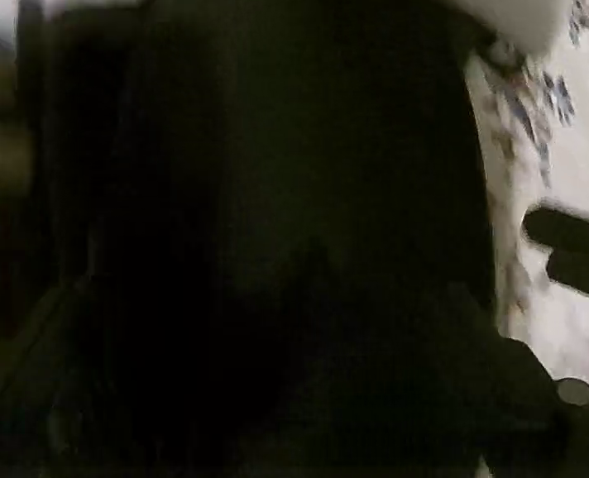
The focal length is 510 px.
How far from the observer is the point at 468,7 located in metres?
0.293

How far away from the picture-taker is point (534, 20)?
0.304m

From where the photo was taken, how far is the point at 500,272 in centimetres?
37.1

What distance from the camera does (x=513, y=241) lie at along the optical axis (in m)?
0.383

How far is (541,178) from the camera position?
0.417m

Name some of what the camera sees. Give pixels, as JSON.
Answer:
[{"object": "black garment", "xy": [251, 250]}]

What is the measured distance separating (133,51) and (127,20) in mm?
28

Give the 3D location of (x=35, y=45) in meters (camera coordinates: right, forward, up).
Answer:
(-0.105, 0.170, 0.075)

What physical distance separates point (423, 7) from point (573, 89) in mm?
301

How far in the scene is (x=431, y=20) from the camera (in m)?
0.285

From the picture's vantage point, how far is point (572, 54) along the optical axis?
19.15 inches

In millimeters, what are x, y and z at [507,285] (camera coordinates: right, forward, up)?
(171, 379, -43)

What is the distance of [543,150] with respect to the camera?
42.2 centimetres
